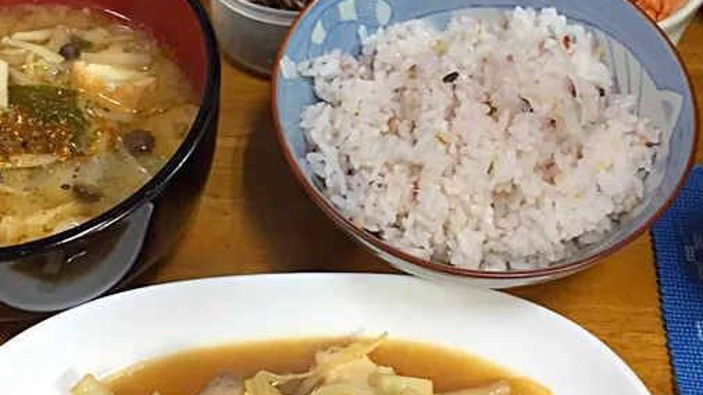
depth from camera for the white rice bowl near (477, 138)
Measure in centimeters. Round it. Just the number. 41
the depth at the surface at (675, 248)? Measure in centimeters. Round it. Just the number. 43
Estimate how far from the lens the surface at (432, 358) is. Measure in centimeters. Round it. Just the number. 40
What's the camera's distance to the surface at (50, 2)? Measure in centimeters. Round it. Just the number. 43
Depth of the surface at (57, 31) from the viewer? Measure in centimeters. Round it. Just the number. 43
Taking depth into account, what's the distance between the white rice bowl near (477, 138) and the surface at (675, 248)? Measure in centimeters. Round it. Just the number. 8
